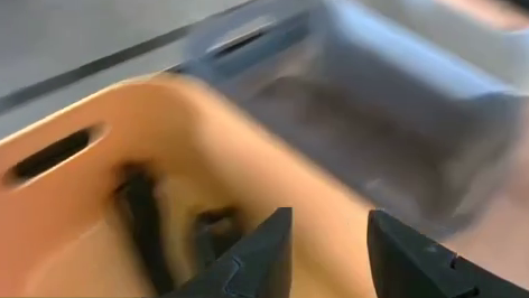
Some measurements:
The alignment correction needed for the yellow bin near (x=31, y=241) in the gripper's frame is 6.0 in left and 2.0 in down.
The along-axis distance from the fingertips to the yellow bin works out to 2.7 in.
